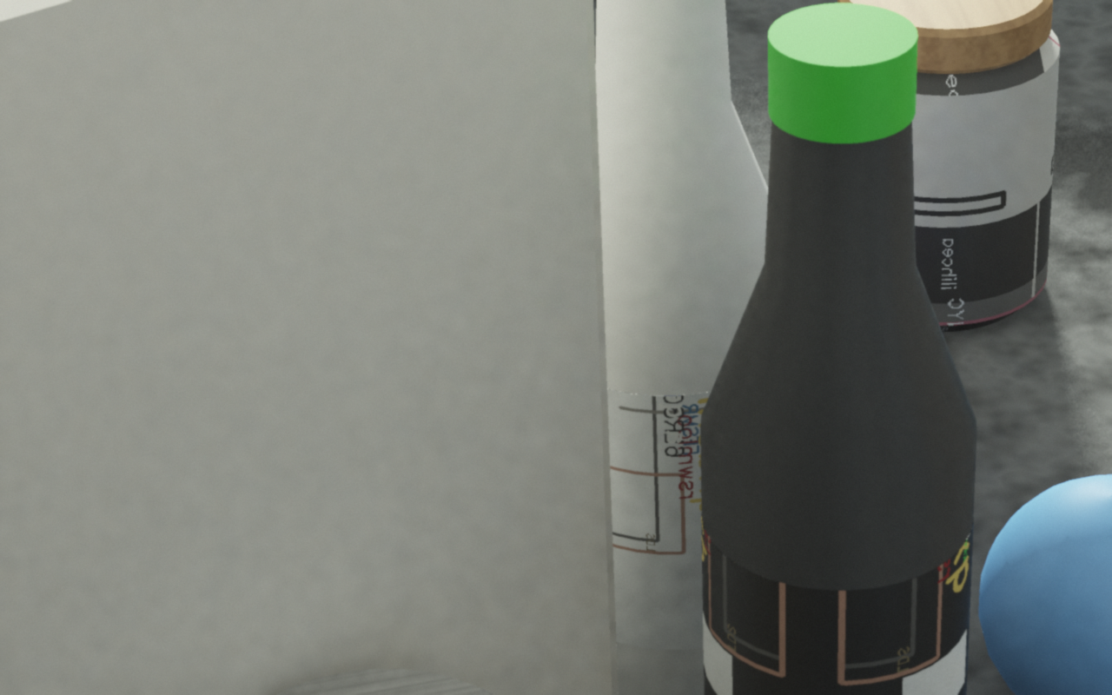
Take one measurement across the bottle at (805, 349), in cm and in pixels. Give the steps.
Actual span ≈ 4.7 cm
Endpoints: (728, 349), (949, 349)
Span in pixels = 949 − 728 = 221 px
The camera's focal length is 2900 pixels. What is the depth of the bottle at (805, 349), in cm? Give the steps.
Depth = focal length × actual span ÷ span in pixels = 2900 × 4.7 ÷ 221 = 61.7 cm
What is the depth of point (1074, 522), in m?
0.72
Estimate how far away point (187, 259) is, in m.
0.55
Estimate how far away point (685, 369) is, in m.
0.68
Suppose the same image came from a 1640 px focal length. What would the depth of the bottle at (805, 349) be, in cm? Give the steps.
Depth = focal length × actual span ÷ span in pixels = 1640 × 4.7 ÷ 221 = 34.9 cm
